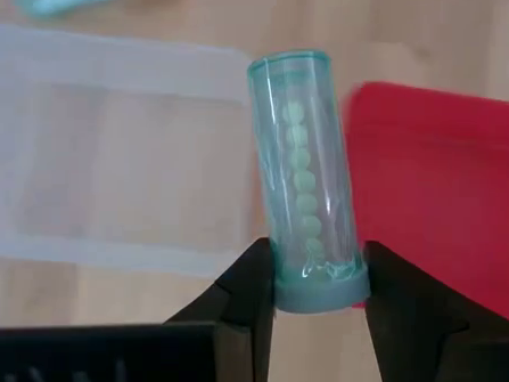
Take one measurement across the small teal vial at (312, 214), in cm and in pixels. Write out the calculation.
Actual size ≈ 6.8 cm
Endpoints: (292, 51), (324, 311)
Apparent size = √((324 - 292)² + (311 - 51)²) = 262 px
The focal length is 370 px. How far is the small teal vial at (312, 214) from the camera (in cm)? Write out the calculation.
Depth = focal length × actual size / apparent size = 370 × 6.8 / 262 = 9.6 cm
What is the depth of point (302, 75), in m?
0.097
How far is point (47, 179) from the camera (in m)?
0.262
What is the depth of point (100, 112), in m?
0.269
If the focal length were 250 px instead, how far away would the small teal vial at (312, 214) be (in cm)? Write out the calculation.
Depth = focal length × actual size / apparent size = 250 × 6.8 / 262 = 6.5 cm
